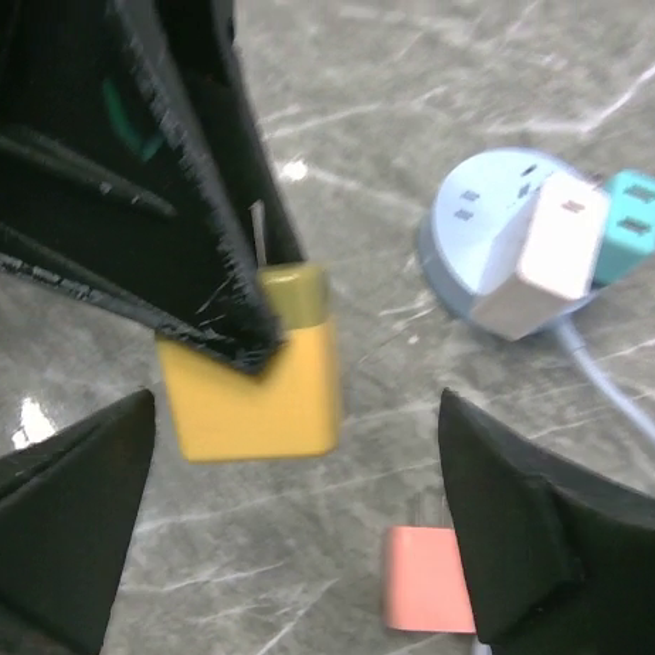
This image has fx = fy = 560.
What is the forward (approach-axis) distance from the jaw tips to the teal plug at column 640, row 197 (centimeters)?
About 13.1cm along the axis.

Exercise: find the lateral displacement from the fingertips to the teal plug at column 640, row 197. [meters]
About 0.154m to the right, I think.

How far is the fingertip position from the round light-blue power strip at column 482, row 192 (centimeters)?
20.3cm.

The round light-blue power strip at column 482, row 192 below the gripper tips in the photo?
No.

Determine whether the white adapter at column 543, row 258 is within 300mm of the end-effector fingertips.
Yes

